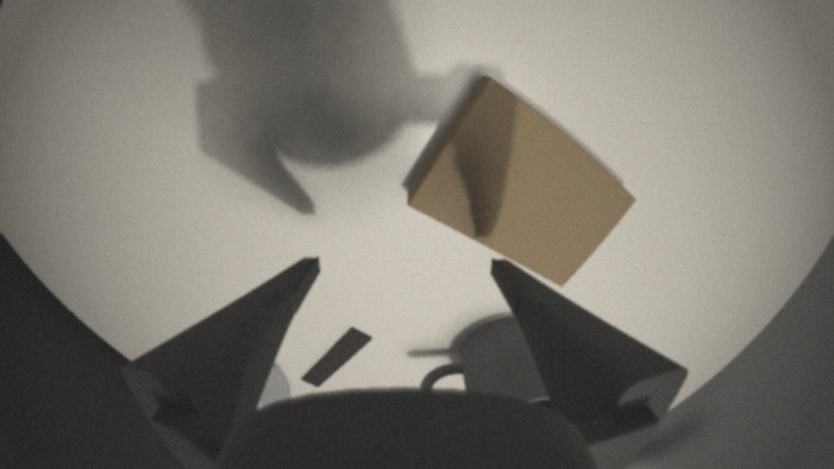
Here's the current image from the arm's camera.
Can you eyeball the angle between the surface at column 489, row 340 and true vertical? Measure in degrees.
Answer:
0
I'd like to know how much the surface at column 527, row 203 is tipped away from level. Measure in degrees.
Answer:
0
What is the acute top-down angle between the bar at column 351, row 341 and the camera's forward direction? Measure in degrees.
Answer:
41
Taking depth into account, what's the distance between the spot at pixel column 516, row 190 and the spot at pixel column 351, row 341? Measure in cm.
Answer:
17
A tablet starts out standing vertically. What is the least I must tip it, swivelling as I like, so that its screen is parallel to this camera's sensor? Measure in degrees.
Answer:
59
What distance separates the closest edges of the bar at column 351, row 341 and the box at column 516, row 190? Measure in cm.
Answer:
12
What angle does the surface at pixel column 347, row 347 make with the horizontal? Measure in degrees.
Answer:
1
